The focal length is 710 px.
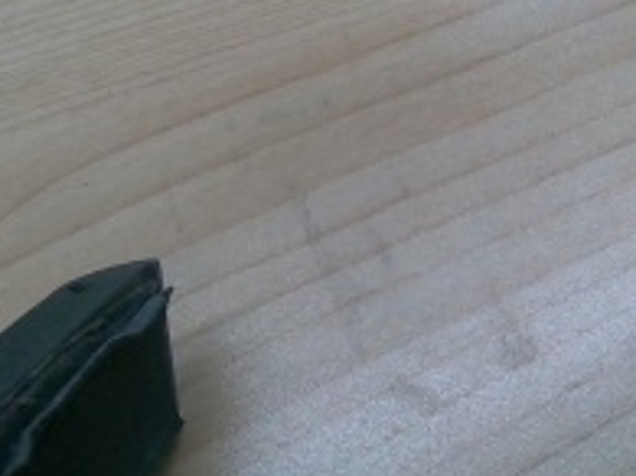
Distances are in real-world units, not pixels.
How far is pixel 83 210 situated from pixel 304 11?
0.179 ft

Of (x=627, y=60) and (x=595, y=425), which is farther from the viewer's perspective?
(x=627, y=60)

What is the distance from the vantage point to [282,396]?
0.104 meters

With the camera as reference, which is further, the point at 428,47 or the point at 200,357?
the point at 428,47

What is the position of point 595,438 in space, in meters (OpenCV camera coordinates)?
(0.039, 0.028, 0.095)

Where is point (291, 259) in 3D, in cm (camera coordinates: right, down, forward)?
(-0.4, 0.3, 11.3)

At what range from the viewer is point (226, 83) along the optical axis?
131 mm

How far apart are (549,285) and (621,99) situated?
39mm

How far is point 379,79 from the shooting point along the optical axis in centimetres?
12.7

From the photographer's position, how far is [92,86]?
0.134 m

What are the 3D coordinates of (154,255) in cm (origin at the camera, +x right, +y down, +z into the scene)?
(-2.5, 0.3, 11.7)

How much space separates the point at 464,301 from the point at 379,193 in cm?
2.3

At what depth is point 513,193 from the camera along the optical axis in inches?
4.46

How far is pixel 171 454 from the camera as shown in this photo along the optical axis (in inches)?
4.03

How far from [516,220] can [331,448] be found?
0.046 meters

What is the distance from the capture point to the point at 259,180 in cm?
12.1

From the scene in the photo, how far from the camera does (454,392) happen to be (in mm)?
100

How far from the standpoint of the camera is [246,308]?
11.1 cm

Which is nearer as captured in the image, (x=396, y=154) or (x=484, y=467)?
(x=484, y=467)

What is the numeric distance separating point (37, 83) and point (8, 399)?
88 millimetres

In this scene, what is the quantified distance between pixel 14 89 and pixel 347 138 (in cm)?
6.2
